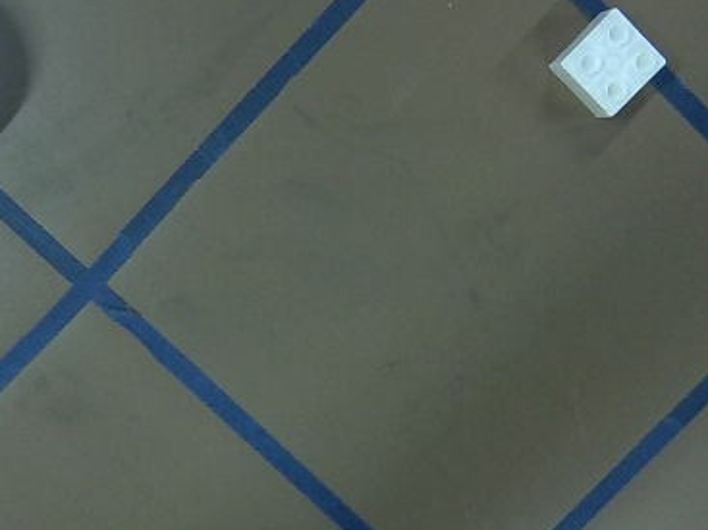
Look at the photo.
(1) how far between point <147, 457> and point <680, 290>
In inches, please. Just the number.
Solution: 9.9
(2) Give me the depth of point <147, 457>. In inches, please. Just the number.
Solution: 15.9
(3) Find the depth of point <64, 424>. In inches, please. Just the number.
Solution: 15.7
(4) Q: distance between point <112, 480> and point <64, 424>? In inches, please. Just the number.
Solution: 1.3
(5) What's the depth of point <201, 426> in this frame? In inches, please. Just the number.
Solution: 15.9
(6) what depth is point <680, 290> at
In inches, please. Just the number.
Solution: 16.1
